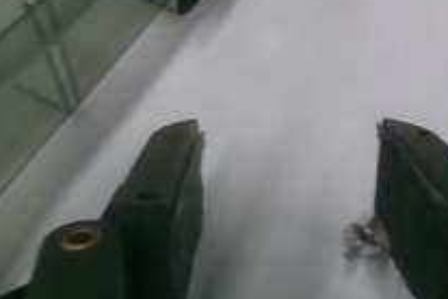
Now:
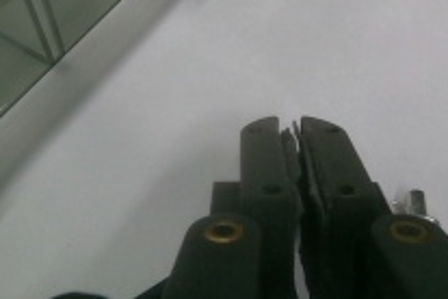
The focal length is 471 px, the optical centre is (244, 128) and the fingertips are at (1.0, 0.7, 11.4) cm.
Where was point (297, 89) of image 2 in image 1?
[302, 122]
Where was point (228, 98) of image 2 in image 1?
[237, 135]
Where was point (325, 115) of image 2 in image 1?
[330, 144]
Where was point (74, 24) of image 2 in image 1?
[88, 72]
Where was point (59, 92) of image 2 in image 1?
[77, 138]
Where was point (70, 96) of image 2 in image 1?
[88, 141]
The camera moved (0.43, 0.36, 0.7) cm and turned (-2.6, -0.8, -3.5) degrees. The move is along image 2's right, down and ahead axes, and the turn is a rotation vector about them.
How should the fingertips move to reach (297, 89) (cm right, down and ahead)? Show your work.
Match in image 1: (302, 122)
Lens distortion: small
With the camera's turn undone = (302, 122) rotated by (2.6, 0.8, 3.5) degrees = (310, 104)
Parallax in y = 104 - 89 = 15 px
Pixels from centre = 104 - 128 = -24 px
Depth = (focal length · move down - pixels from centre · move ahead) / parallax = (471 · 0.36 - (-24) · 0.7) / 15 = (169.56 - (-16.8)) / 15 = 186.36 / 15 = 12.4 cm
Right of the camera = (x - centre x) · depth / focal length = (297 - 244) · 12.4 / 471 = 1.4 cm
Down from the camera = (y - centre y) · depth / focal length = (89 - 128) · 12.4 / 471 = -1.0 cm
From the fingertips = (right, down, depth) - fingertips = (1.4, -1.0, 12.4) - (1.0, 0.7, 11.4) = (0.4, -1.7, 1.0) cm
If I closed now, would that point be between the fingertips? no
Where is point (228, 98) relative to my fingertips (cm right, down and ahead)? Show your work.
Match in image 1: (237, 135)
Lens distortion: small
With the camera's turn undone = (237, 135) rotated by (2.6, 0.8, 3.5) degrees = (244, 113)
Parallax in x = 244 - 228 = 16 px
Pixels from centre = 244 - 244 = 0 px
Depth = (focal length · move right - pixels from centre · move ahead) / parallax = (471 · 0.43 - 0 · 0.7) / 16 = (202.53 - 0) / 16 = 202.53 / 16 = 12.7 cm
Right of the camera = (x - centre x) · depth / focal length = (228 - 244) · 12.7 / 471 = -0.4 cm
Down from the camera = (y - centre y) · depth / focal length = (98 - 128) · 12.7 / 471 = -0.8 cm
From the fingertips = (right, down, depth) - fingertips = (-0.4, -0.8, 12.7) - (1.0, 0.7, 11.4) = (-1.4, -1.5, 1.3) cm
If I closed now, would that point be between the fingertips? no
